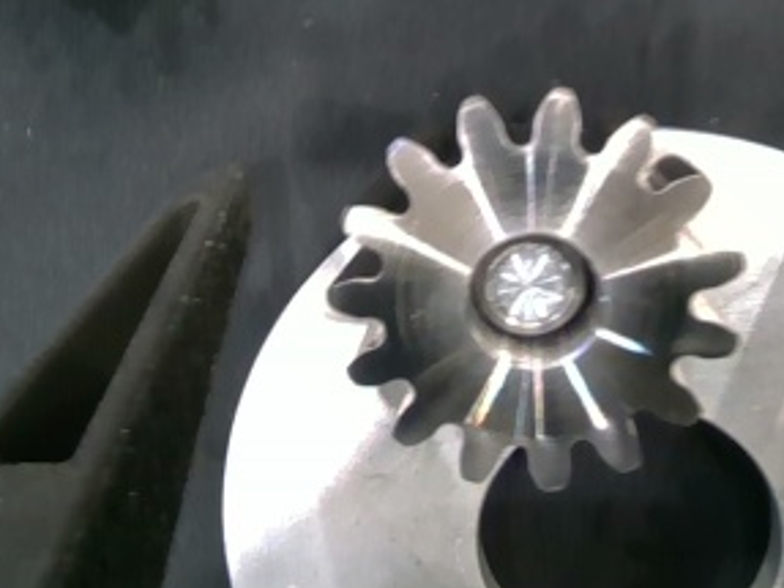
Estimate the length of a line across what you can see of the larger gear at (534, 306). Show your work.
Actual size ≈ 4.5 cm
Edge pixels: (517, 446), (561, 90)
Apparent size = √((561 − 517)² + (446 − 90)²) = 359 px
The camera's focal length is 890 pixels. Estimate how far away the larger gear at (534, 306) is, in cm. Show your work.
Depth = focal length × actual size ÷ apparent size = 890 × 4.5 ÷ 359 = 11.2 cm
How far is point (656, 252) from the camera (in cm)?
10.8
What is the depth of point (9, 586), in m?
0.07
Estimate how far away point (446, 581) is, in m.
0.15
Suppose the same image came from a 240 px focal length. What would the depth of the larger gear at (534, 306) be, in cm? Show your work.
Depth = focal length × actual size ÷ apparent size = 240 × 4.5 ÷ 359 = 3.0 cm
